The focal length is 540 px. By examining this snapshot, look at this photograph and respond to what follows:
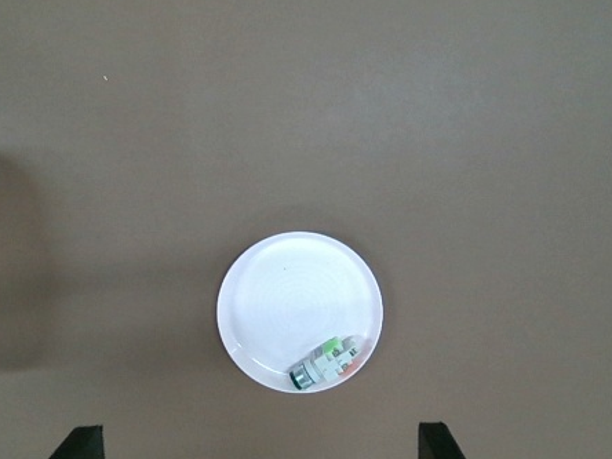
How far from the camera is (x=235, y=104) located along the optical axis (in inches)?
23.05

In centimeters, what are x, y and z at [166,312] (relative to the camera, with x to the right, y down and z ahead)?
(-16.1, 9.5, 61.0)

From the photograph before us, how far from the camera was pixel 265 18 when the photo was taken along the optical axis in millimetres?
576

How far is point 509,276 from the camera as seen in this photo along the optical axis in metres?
0.604

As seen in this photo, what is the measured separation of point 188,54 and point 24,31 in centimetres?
18.2

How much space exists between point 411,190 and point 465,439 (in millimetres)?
300

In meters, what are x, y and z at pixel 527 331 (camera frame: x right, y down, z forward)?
(0.253, 0.117, 0.611)

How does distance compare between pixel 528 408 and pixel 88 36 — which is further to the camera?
pixel 528 408

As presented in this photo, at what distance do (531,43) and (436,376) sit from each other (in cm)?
38.4

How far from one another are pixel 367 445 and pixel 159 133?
43.4 centimetres

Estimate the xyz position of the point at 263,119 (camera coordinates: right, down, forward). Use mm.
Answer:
(-46, -121, 587)

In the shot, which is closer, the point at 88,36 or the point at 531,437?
the point at 88,36

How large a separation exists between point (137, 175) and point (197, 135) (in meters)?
0.082

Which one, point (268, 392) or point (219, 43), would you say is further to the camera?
point (268, 392)

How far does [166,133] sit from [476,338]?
0.420m

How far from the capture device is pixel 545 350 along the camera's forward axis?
613 mm

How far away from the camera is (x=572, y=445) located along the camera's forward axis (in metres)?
0.625

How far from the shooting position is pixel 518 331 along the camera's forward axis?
0.611m

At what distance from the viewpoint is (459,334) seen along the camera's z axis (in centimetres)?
61.1

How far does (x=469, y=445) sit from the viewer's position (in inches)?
24.60

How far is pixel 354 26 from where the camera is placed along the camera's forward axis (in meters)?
0.576
